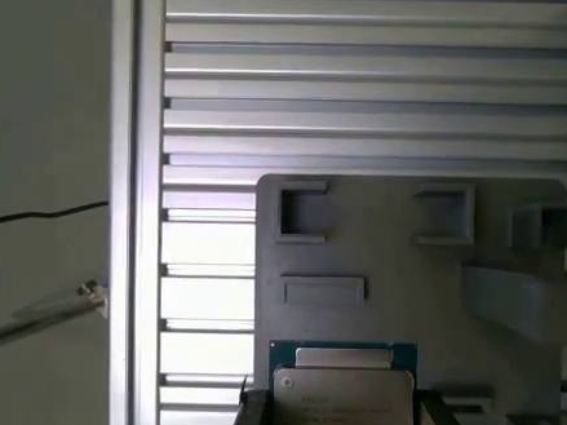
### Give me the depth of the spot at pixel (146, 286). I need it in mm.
367

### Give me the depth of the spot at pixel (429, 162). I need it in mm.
364

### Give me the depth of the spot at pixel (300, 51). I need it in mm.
372

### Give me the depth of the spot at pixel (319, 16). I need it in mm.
373

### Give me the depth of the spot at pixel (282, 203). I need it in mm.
327

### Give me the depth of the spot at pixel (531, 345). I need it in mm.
347

